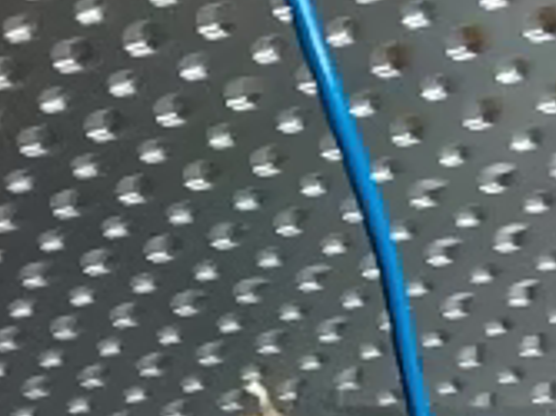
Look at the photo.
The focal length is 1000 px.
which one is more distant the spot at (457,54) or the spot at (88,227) The spot at (88,227)
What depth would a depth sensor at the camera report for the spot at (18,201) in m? Roughly 0.304 m
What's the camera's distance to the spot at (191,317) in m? Roughly 0.316 m
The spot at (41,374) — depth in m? Roughly 0.336 m
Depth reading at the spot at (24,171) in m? Roughly 0.299 m
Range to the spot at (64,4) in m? Roughly 0.271 m
